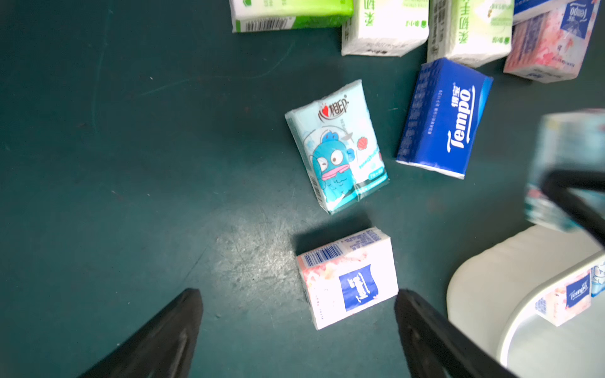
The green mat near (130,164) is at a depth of 138 mm.
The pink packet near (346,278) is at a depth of 158 mm.
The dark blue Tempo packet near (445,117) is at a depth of 153 mm.
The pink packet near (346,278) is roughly 73 mm across.
